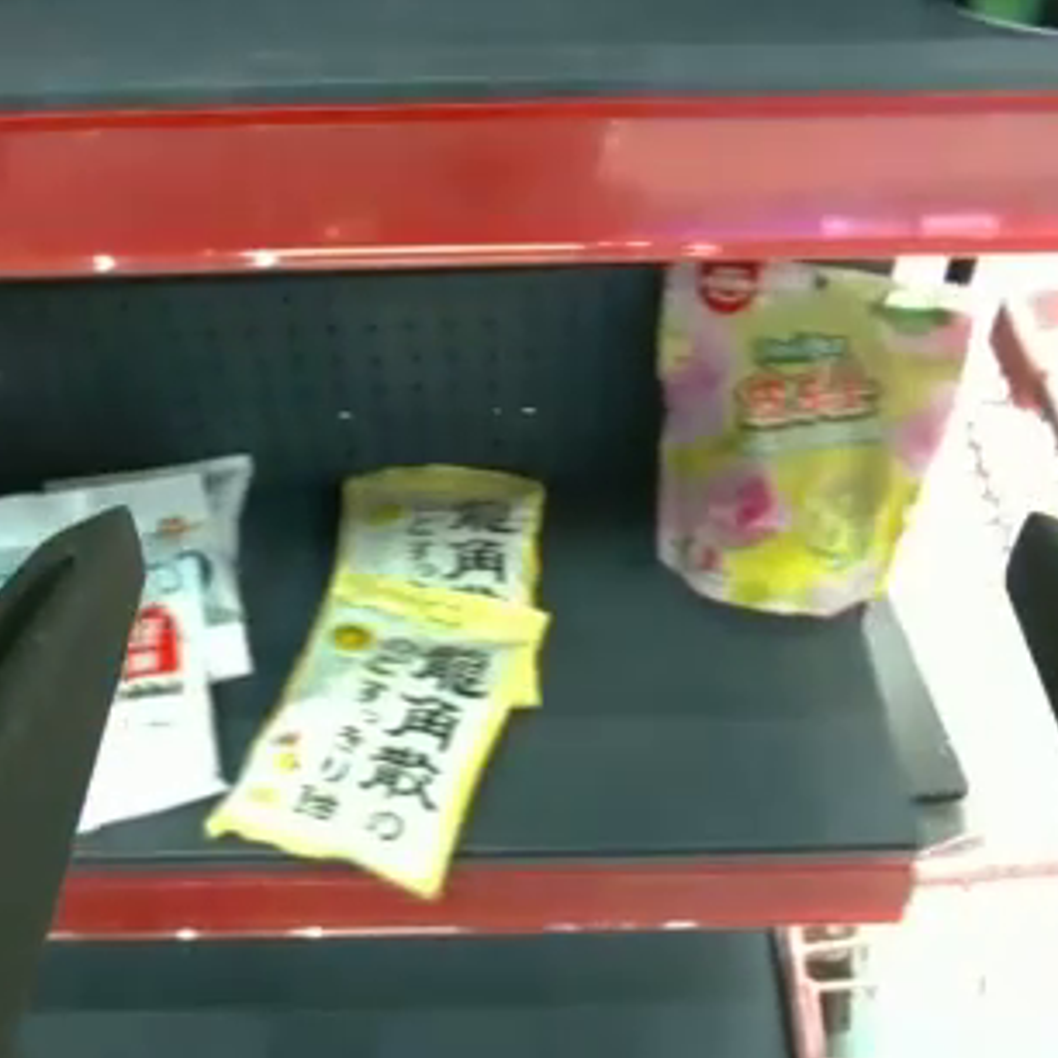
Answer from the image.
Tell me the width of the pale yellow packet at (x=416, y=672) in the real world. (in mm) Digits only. 122
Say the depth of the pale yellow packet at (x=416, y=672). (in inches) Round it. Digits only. 26
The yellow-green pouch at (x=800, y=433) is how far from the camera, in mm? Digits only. 645
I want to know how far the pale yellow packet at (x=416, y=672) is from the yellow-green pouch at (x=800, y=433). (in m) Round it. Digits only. 0.26
